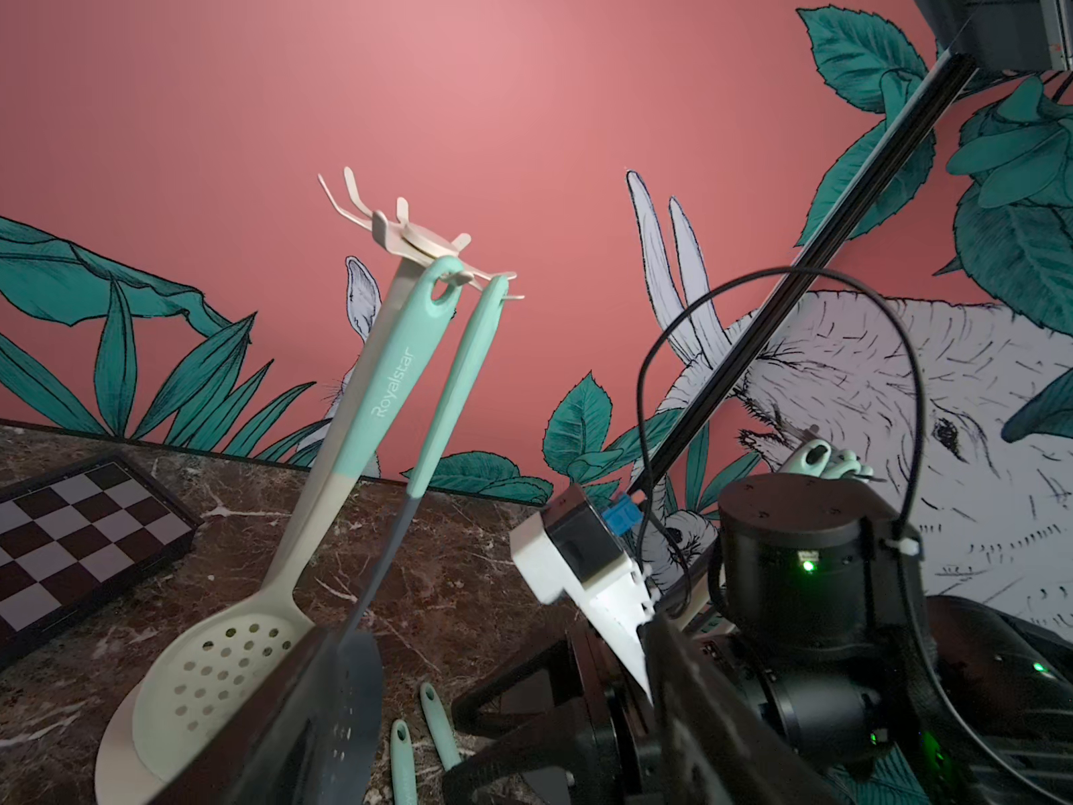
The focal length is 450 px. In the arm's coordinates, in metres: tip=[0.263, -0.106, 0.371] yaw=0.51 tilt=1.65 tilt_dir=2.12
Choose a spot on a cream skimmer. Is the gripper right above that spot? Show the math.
Cream skimmer: at (225, 667)
Going straight down, the gripper lands: below the image
Offset right in the image ≈ -0.061 m
Offset up in the image ≈ 0.126 m
Image right, in the arm's axes = (cos(yaw), sin(yaw)) = (cos(0.51), sin(0.51)) = (0.873, 0.488)
Image up, in the arm's axes = (-sin(yaw), cos(yaw)) = (-0.488, 0.873)
Move = offset right · image right + offset up · image up = -0.061 · (0.873, 0.488) + 0.126 · (-0.488, 0.873) = (-0.115, 0.080) m
Target = tip + move = (0.263, -0.106) + (-0.115, 0.080) = (0.148, -0.026) m
Length of the move = √((-0.115)² + 0.080²) = 0.140 m
Lined up (within 0.02 m)? 0.140 ≥ 0.02, so no
